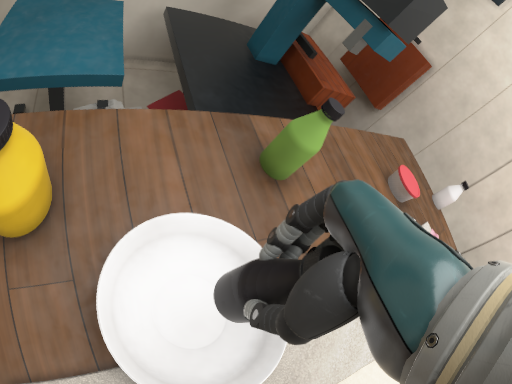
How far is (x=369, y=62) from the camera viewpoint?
131.1cm

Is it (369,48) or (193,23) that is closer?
(193,23)

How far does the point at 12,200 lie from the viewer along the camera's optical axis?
17.4 centimetres

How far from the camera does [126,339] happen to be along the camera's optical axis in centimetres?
22.3

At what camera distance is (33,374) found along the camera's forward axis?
0.163m

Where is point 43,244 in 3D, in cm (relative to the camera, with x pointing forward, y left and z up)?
(24.0, 25.7, -6.3)

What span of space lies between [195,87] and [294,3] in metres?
0.564

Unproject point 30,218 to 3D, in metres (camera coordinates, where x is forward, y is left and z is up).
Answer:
(0.215, 0.250, -0.029)

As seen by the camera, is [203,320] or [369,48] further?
[369,48]

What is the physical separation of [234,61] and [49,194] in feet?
3.213

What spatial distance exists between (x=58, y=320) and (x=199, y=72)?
88.6 centimetres

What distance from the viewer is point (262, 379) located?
0.230 metres

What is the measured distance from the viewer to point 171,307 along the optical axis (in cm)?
28.3

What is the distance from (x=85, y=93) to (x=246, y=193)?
1.253 m

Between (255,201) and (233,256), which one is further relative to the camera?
(255,201)

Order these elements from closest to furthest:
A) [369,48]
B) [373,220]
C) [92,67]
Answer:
[373,220] → [92,67] → [369,48]

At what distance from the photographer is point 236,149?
476 millimetres

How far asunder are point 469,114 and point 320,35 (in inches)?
46.32

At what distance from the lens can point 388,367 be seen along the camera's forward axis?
0.061 meters

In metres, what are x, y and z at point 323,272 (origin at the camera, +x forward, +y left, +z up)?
(0.096, -0.026, -0.031)

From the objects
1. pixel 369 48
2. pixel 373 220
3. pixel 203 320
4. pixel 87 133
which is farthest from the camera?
pixel 369 48

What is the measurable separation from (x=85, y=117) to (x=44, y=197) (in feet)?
0.554

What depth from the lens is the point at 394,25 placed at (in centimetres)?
62.9
